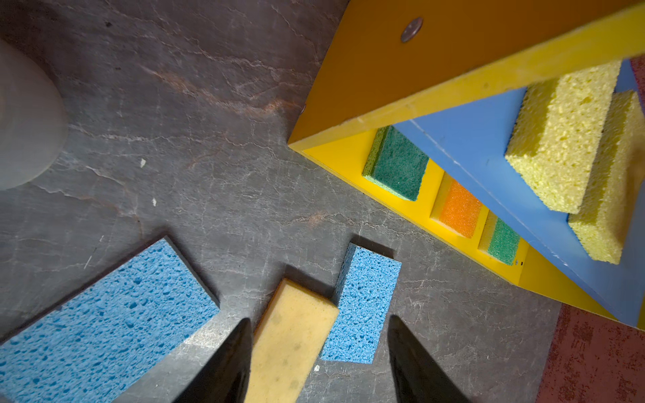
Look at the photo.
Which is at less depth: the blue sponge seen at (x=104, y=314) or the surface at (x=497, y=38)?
the surface at (x=497, y=38)
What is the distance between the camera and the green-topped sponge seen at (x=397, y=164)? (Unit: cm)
24.8 cm
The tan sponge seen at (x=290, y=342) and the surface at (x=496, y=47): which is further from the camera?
the tan sponge seen at (x=290, y=342)
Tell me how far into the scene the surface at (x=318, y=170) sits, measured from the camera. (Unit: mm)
242 mm
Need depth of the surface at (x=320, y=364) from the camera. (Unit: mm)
263 mm
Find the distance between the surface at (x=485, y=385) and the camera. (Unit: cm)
42.9 cm
